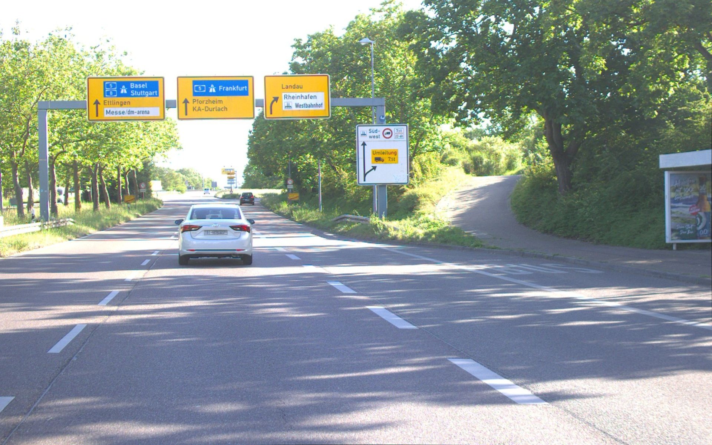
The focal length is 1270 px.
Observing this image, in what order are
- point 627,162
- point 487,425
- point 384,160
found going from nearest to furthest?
point 487,425
point 627,162
point 384,160

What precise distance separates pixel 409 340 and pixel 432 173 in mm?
51230

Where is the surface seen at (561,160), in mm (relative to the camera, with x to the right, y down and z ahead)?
(8575, -2339, 52252)

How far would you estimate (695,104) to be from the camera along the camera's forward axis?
38922 millimetres

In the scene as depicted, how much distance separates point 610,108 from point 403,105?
27.9m

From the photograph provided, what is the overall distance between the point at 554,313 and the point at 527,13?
20865 millimetres

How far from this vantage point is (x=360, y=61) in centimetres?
6409

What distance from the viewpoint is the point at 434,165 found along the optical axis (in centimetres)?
6696

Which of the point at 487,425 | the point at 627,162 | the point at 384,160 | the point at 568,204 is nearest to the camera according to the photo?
the point at 487,425

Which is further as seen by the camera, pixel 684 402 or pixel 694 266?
pixel 694 266

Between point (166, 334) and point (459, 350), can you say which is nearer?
point (459, 350)

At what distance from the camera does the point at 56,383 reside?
1036 centimetres

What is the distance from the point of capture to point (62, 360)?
38.8ft

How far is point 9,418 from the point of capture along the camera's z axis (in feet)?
28.4

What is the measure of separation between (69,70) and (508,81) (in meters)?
28.0

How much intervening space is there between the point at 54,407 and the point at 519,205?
139 ft

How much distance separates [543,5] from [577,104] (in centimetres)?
311

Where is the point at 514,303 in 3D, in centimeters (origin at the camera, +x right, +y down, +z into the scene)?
(236, 126, 1870)

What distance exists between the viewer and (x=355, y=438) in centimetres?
804

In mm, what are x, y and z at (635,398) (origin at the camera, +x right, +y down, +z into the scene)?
(2163, 1373, 9755)

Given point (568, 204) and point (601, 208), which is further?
point (568, 204)

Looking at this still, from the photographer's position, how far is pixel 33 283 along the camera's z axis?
21.9 meters

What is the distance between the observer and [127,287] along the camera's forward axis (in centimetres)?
2117
